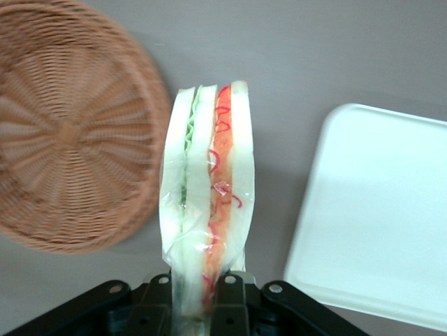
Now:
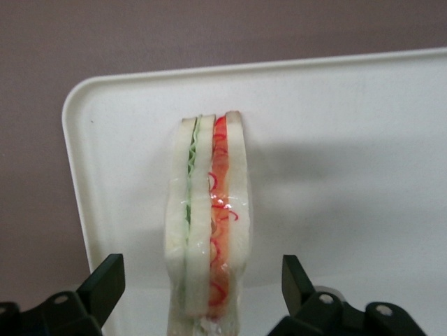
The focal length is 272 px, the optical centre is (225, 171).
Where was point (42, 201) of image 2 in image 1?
[277, 166]
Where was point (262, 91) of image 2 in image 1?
out of view
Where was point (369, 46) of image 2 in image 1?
out of view
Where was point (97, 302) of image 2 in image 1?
on the gripper
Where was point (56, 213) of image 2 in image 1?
[283, 177]
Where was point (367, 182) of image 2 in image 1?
out of view
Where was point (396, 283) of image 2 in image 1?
out of view
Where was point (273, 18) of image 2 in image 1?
out of view
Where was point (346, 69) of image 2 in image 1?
out of view
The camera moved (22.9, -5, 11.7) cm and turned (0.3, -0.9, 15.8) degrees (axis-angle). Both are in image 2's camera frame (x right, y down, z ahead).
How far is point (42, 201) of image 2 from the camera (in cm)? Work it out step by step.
In image 1: (277, 166)
Lens distortion: small
Corrected for the turn = (277, 166) rotated by (-0.3, 0.9, -15.8) degrees = (278, 153)
Shift in x = 278 − 42 = 236 px
Pixels from centre = 278 − 225 = 53 px
Depth = (focal length × move right − pixels from centre × move ahead) ÷ shift = (272 × 22.9 − 53 × 11.7) ÷ 236 = (6228.8 − 620.1) ÷ 236 = 5608.7 ÷ 236 = 23.8 cm
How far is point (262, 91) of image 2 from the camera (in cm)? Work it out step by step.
In image 1: out of view, so can't triangulate
Estimated depth ≈ 20.7 cm
